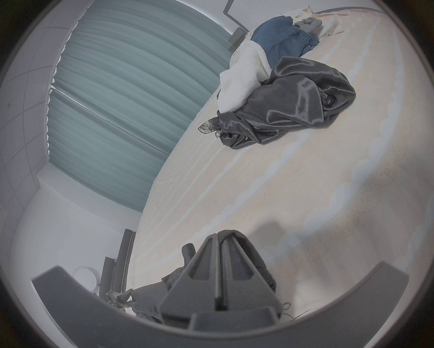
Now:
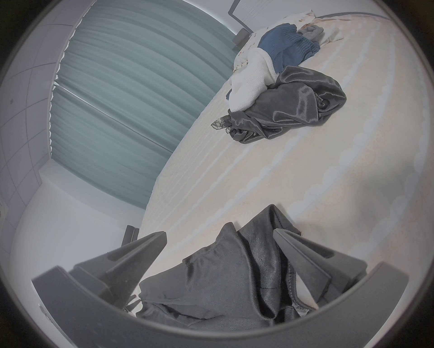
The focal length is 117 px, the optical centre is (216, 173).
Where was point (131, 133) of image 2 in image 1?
[127, 136]
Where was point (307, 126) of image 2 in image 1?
[309, 128]
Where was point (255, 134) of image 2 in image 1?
[247, 138]
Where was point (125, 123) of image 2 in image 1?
[121, 126]
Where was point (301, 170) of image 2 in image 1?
[302, 187]
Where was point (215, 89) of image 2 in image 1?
[211, 90]
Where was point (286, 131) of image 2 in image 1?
[284, 135]
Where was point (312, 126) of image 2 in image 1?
[315, 128]
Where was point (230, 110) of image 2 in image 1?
[219, 111]
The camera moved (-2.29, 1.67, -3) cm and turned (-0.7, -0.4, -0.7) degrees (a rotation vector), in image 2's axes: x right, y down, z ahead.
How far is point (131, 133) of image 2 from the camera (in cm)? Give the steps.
Match in image 1: (127, 136)
Lens distortion: too large to triangulate
Depth by eye ≈ 136.2 cm
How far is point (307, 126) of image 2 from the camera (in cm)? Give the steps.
Match in image 1: (309, 128)
Lens distortion: too large to triangulate
Depth by eye ≈ 14.2 cm
